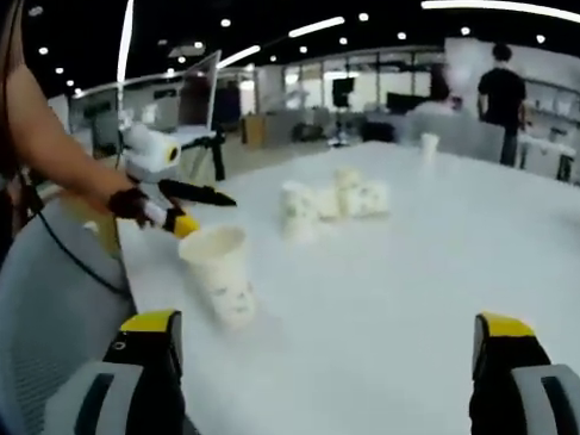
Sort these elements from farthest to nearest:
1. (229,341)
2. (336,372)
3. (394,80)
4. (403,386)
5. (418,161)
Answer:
1. (394,80)
2. (418,161)
3. (229,341)
4. (336,372)
5. (403,386)

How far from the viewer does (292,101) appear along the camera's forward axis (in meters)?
5.16

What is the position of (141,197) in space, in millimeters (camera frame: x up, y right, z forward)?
(24, -205, 302)

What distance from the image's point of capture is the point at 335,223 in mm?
452

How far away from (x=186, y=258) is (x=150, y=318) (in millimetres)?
139

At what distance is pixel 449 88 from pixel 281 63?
13.051 feet

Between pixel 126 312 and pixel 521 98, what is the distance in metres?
2.69

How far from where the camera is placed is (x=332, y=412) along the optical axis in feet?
0.51

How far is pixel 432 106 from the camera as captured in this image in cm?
197.9

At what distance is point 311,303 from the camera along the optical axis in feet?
0.92

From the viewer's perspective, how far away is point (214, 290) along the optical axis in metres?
0.23

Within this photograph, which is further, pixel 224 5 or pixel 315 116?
pixel 315 116

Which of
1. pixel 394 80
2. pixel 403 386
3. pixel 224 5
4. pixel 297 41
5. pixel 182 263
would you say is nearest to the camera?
pixel 403 386

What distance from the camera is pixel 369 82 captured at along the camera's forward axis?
15.610 ft

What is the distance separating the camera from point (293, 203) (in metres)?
0.39

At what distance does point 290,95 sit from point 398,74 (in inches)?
95.40

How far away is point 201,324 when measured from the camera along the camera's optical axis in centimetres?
25.8

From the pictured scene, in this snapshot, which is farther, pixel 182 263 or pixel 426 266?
pixel 182 263

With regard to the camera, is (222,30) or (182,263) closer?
(182,263)

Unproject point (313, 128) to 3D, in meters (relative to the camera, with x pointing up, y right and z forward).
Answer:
(1.895, 0.477, 5.112)

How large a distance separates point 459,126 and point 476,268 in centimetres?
115.4

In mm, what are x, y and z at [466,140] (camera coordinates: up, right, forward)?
(402, 910, 1038)

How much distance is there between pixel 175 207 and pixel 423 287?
1.071ft
